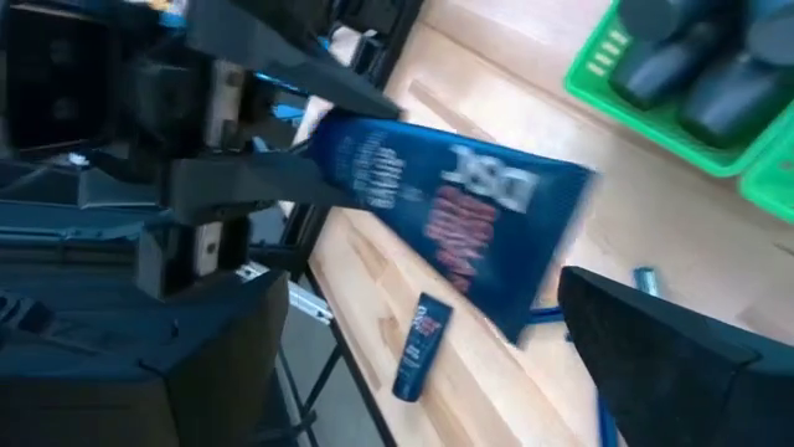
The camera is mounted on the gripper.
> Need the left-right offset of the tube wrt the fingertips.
0.4 cm right
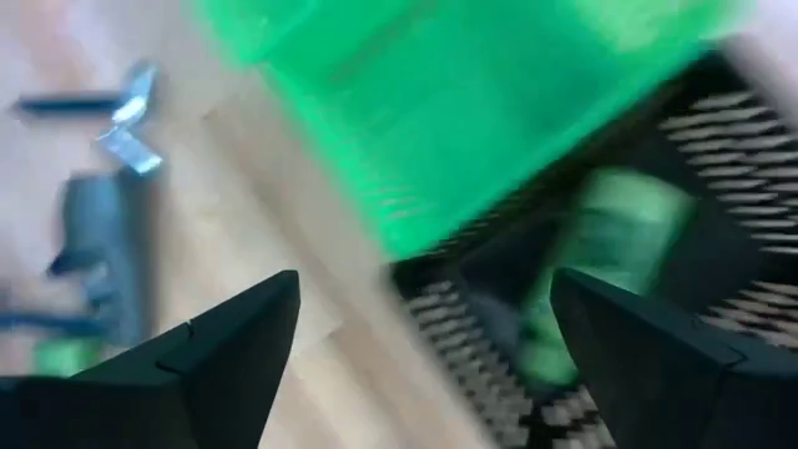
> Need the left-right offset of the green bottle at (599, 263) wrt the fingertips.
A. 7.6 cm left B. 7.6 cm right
B
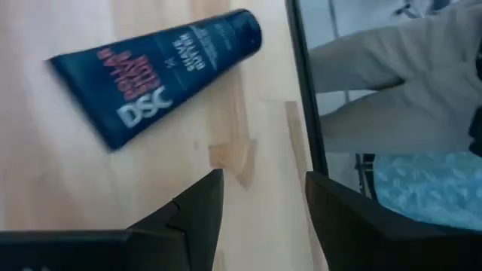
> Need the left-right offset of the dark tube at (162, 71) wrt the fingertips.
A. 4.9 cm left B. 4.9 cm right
A
